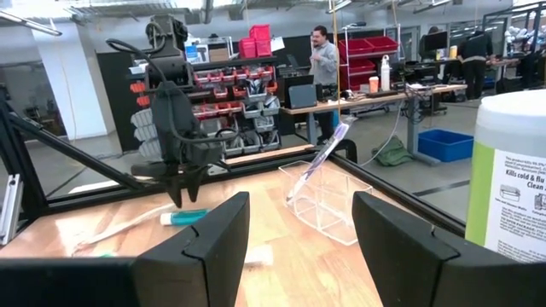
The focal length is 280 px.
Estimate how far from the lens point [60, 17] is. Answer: Depth: 418.6 cm.
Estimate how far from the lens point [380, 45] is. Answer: Depth: 462.0 cm.
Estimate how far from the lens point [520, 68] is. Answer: Depth: 464.3 cm.
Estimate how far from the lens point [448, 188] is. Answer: Depth: 230.9 cm.
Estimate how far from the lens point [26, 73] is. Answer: Depth: 424.2 cm.
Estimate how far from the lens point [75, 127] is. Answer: Depth: 455.8 cm.
